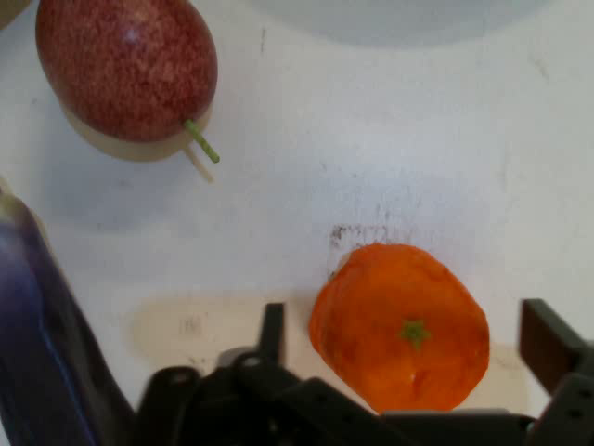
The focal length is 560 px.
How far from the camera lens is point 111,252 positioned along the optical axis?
0.236 m

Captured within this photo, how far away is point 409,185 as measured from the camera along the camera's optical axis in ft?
0.781

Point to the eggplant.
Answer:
(42, 344)

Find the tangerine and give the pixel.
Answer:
(400, 326)

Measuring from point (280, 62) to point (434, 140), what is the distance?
7.3cm

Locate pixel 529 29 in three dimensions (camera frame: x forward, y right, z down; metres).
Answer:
(0.241, 0.099, -0.082)

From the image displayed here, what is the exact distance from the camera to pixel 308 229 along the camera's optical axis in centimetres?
23.7

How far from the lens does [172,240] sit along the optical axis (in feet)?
0.775

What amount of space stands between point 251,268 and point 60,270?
3.09 inches

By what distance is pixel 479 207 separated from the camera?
0.781 feet

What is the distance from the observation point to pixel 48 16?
7.40 inches

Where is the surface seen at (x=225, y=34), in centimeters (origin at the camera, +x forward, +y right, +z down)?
(24.0, -3.1, -8.0)

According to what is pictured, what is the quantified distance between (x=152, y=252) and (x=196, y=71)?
0.257 ft

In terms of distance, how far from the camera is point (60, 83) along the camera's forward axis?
0.640 ft

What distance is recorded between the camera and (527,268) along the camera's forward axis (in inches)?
9.33

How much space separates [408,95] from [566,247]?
0.302 feet
